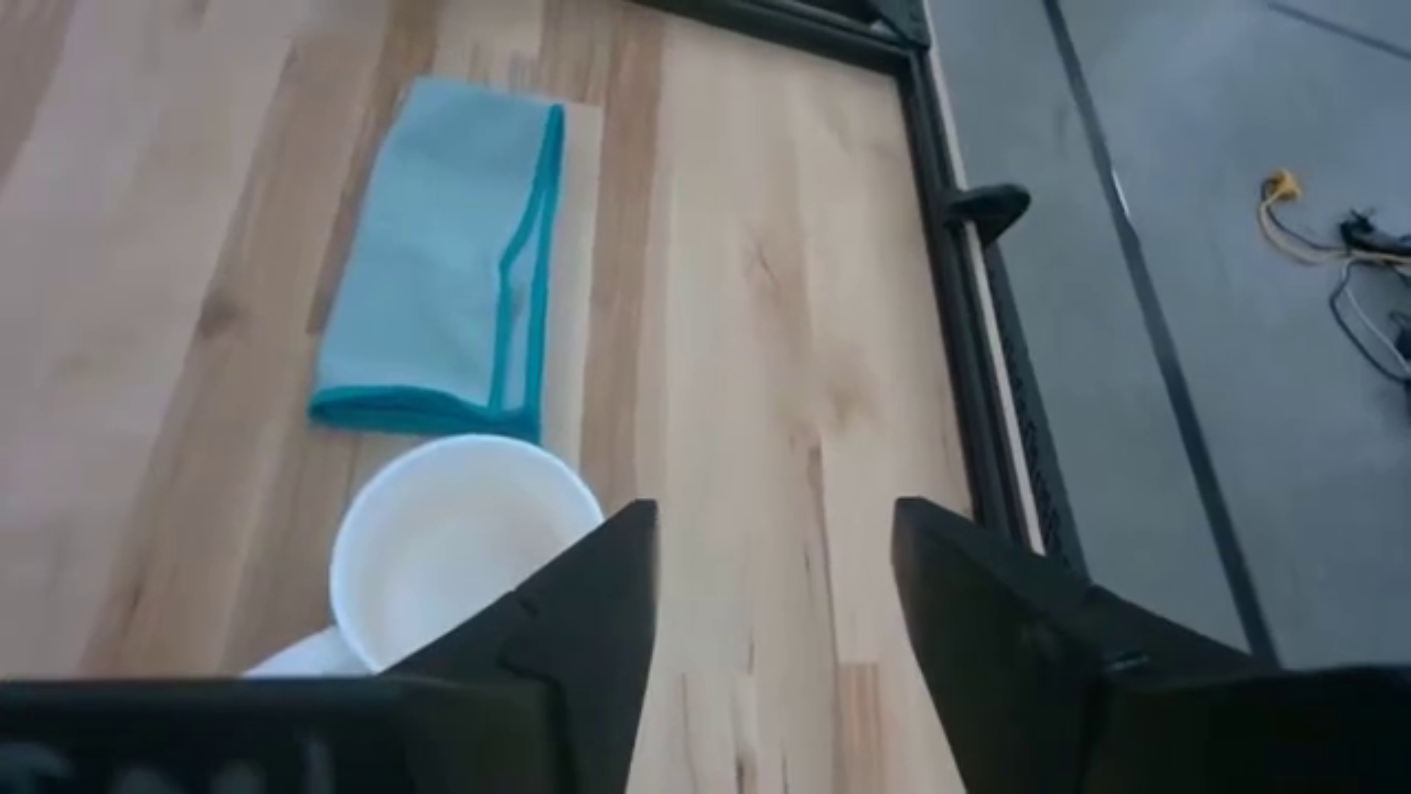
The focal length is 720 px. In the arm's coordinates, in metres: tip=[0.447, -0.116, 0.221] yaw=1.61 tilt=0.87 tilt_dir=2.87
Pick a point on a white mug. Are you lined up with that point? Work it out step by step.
White mug: pixel (477, 506)
Spot straight below the gripper: (547, 665)
Offset right in the picture ≈ -0.039 m
Offset up in the picture ≈ 0.047 m
Picture right, in the arm's axes = (cos(yaw), sin(yaw)) = (cos(1.61), sin(1.61)) = (-0.039, 0.999)
Picture up, in the arm's axes = (-sin(yaw), cos(yaw)) = (-0.999, -0.039)
Move = offset right × picture right + offset up × picture up = -0.039 × (-0.039, 0.999) + 0.047 × (-0.999, -0.039) = (-0.045, -0.041) m
Target = tip + move = (0.447, -0.116) + (-0.045, -0.041) = (0.402, -0.157) m
Distance to move = √((-0.045)² + (-0.041)²) = 0.061 m
Lined up (within 0.02 m)? 0.061 ≥ 0.02, so no
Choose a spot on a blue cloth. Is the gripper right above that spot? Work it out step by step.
Blue cloth: pixel (433, 340)
Spot straight below the gripper: (547, 665)
Offset right in the picture ≈ -0.069 m
Offset up in the picture ≈ 0.137 m
Picture right, in the arm's axes = (cos(yaw), sin(yaw)) = (cos(1.61), sin(1.61)) = (-0.039, 0.999)
Picture up, in the arm's axes = (-sin(yaw), cos(yaw)) = (-0.999, -0.039)
Move = offset right × picture right + offset up × picture up = -0.069 × (-0.039, 0.999) + 0.137 × (-0.999, -0.039) = (-0.134, -0.074) m
Target = tip + move = (0.447, -0.116) + (-0.134, -0.074) = (0.313, -0.190) m
Distance to move = √((-0.134)² + (-0.074)²) = 0.153 m
Lined up (within 0.02 m)? 0.153 ≥ 0.02, so no
